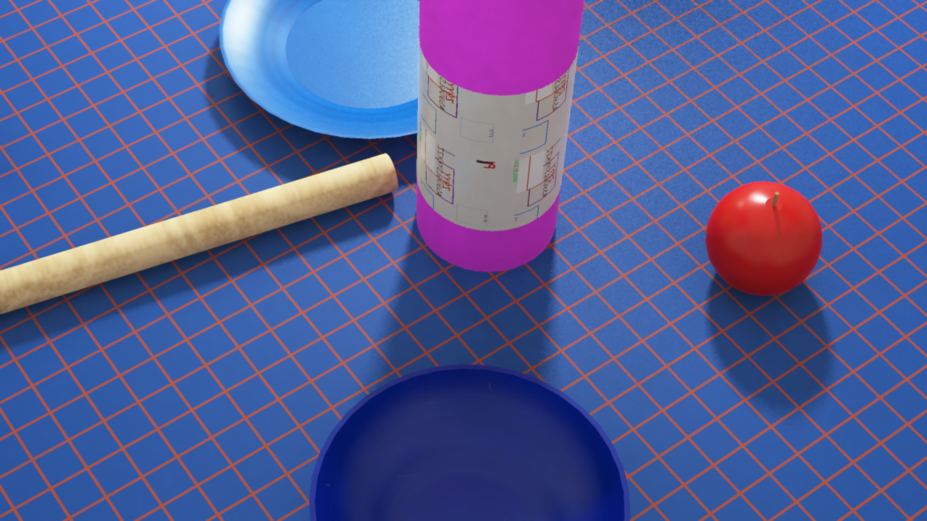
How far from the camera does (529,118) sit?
85.0cm

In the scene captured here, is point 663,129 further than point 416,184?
Yes

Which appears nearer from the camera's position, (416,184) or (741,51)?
(416,184)

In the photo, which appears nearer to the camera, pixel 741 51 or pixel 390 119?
pixel 390 119

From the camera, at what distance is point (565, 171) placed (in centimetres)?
100.6

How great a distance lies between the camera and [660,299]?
94.5 centimetres

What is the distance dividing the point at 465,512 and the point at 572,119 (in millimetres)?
305

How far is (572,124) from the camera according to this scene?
1032 millimetres

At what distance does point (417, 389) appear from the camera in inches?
33.87

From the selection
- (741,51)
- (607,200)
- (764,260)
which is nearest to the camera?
(764,260)

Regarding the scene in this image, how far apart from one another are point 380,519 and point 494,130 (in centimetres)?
22.0

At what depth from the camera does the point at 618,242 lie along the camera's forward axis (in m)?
0.972

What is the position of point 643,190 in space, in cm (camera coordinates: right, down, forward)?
(11.5, -4.5, 99.8)

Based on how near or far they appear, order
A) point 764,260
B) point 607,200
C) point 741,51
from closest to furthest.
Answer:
point 764,260 < point 607,200 < point 741,51

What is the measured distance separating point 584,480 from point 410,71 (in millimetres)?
338

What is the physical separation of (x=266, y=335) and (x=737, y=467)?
0.283m

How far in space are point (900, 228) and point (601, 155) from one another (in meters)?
0.195

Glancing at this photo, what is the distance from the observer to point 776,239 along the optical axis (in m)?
0.902

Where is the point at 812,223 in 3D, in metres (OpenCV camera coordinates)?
(0.204, -0.022, 0.914)

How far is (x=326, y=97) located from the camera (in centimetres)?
103.4

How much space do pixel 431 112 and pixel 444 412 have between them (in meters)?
0.167

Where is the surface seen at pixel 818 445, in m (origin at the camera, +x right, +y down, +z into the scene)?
(0.201, 0.105, 0.886)

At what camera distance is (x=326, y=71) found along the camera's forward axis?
41.29 inches
